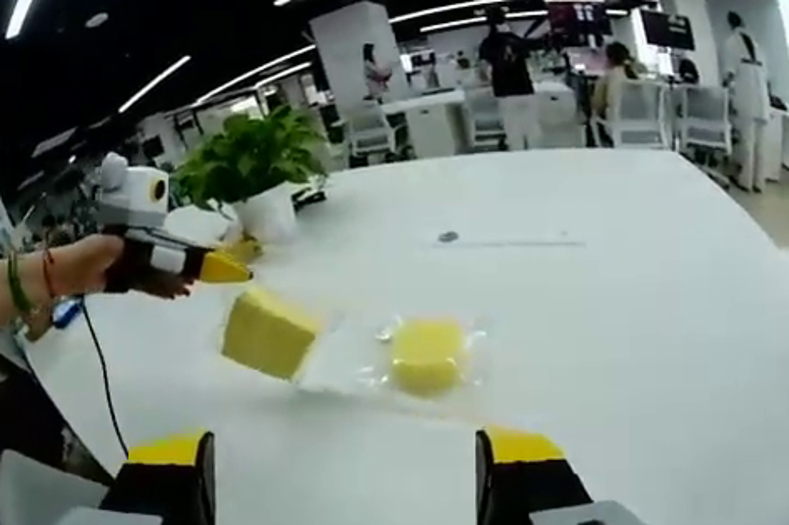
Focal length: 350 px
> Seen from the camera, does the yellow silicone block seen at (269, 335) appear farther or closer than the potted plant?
closer
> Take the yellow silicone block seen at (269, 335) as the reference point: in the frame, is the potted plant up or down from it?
up
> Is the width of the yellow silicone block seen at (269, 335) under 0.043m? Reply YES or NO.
NO
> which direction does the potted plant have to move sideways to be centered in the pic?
right
